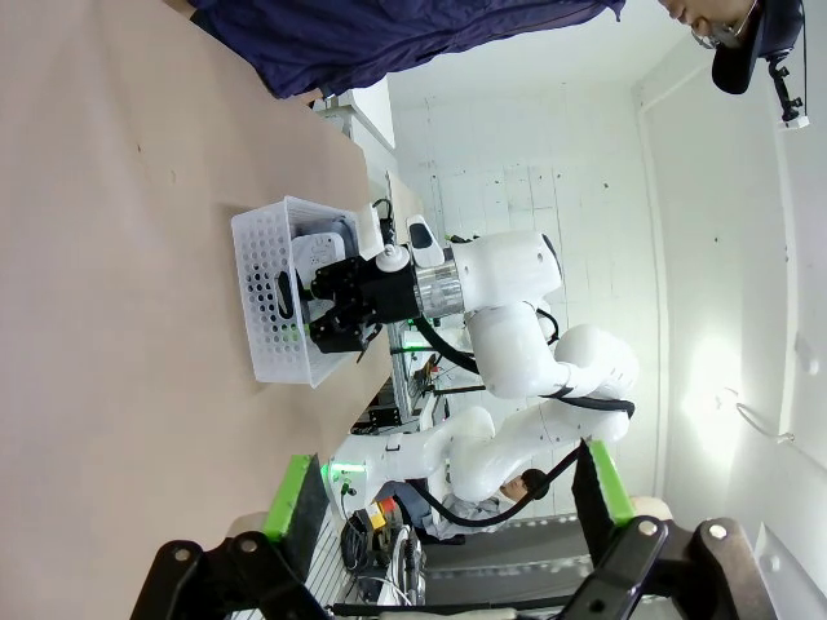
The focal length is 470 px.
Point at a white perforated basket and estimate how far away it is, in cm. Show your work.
Position in the image: (286, 355)
Edge pixels: (290, 382), (293, 197)
Span in the image = √((293 − 290)² + (382 − 197)²) = 185 px
Actual span ≈ 21.3 cm
Distance from the camera = focal length × actual span / span in the image = 470 × 21.3 / 185 = 54.1 cm
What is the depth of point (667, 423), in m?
3.800
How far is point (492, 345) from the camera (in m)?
0.551
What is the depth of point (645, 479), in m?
3.981
